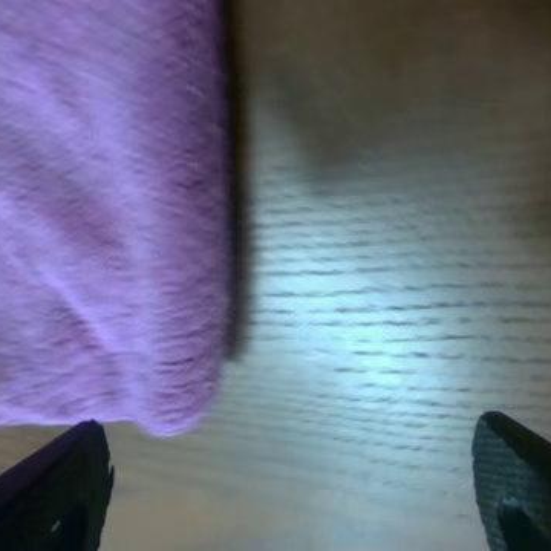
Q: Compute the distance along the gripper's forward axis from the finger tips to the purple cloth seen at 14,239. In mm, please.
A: 84
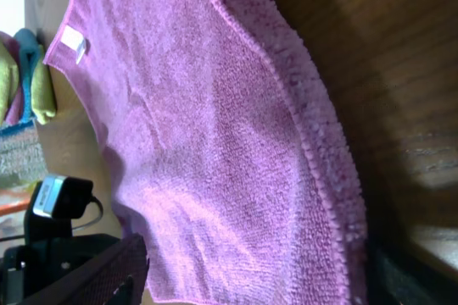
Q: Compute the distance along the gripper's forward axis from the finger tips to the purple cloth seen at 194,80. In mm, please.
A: 81
